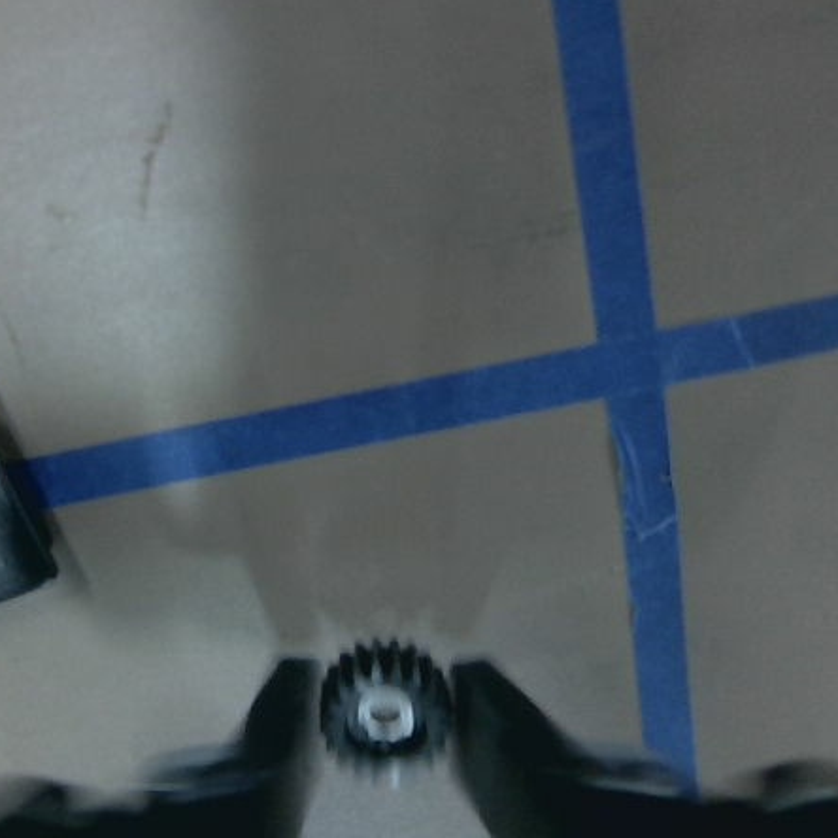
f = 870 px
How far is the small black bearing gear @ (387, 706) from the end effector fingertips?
12 mm
